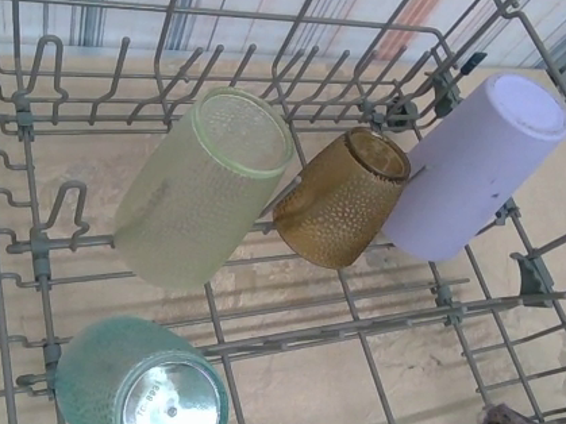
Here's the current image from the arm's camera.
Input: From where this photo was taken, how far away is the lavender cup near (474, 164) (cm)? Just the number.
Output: 34.5
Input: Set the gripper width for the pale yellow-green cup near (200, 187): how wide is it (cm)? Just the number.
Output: 6.7
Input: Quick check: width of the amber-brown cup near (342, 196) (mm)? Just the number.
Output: 65
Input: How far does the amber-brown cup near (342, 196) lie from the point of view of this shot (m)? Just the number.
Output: 0.336
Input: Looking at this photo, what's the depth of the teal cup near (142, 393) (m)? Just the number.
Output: 0.227
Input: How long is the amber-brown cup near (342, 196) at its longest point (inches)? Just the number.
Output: 3.9
